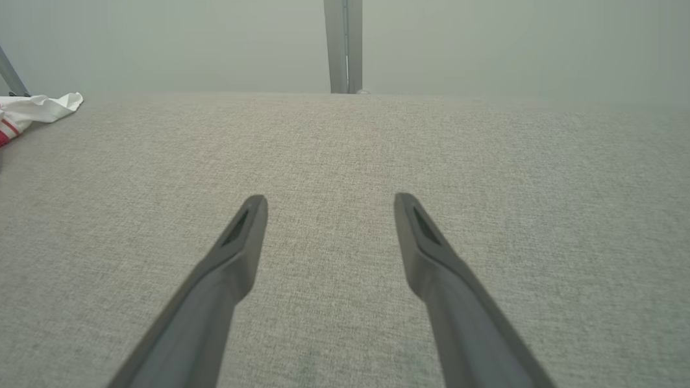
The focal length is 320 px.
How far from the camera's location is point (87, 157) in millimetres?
285

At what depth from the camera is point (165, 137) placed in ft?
1.006

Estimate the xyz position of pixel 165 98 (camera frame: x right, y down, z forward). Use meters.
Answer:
(-0.243, -0.129, 0.406)

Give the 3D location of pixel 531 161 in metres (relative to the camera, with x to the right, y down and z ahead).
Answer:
(0.145, -0.026, 0.258)

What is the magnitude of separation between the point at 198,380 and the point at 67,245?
0.217 meters

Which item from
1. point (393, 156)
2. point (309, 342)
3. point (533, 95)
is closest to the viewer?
point (309, 342)

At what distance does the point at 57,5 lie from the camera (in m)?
0.666

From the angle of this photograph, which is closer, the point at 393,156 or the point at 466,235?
the point at 466,235

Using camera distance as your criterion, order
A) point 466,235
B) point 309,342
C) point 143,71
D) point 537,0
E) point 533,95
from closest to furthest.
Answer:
point 309,342 → point 466,235 → point 537,0 → point 533,95 → point 143,71

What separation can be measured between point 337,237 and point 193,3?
26.67 inches

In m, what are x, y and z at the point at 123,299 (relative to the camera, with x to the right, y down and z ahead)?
(-0.127, 0.061, 0.173)

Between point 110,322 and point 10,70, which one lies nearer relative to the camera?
point 110,322

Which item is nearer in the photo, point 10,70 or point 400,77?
point 400,77

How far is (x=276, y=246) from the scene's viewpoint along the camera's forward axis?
196mm

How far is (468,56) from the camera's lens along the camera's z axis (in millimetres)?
614

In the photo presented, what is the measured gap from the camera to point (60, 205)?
0.233m

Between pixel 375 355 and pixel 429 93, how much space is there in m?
0.617

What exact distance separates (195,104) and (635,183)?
0.432 meters

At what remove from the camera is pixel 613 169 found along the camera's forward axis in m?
0.250

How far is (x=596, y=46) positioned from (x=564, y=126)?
40.3 cm

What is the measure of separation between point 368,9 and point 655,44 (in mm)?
498

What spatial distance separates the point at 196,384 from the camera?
58 millimetres

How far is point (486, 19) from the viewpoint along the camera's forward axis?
1.863ft
